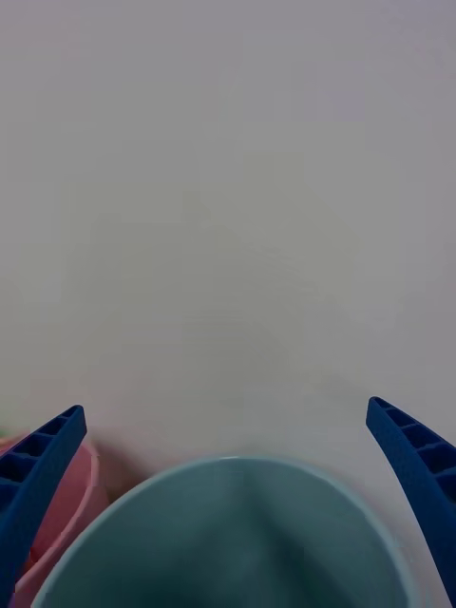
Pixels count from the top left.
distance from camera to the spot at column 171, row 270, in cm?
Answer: 22.4
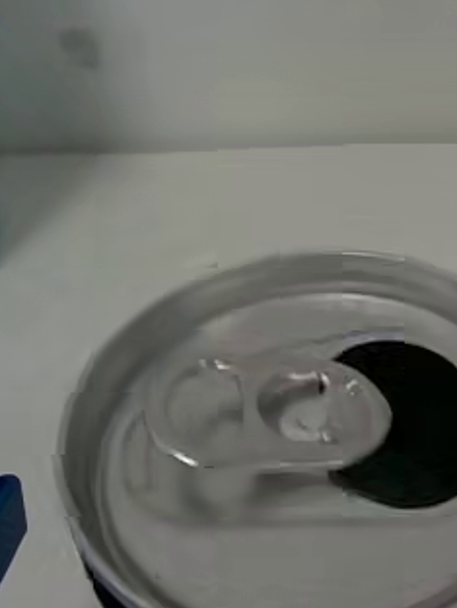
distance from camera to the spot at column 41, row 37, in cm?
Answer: 32.7
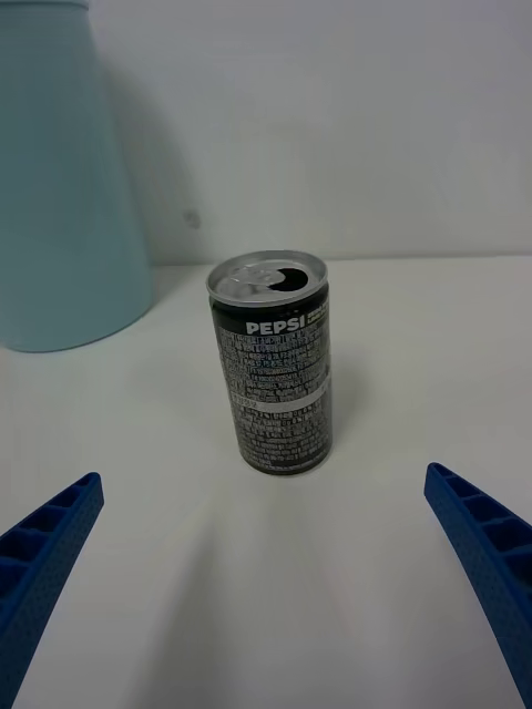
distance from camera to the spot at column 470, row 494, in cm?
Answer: 12.6
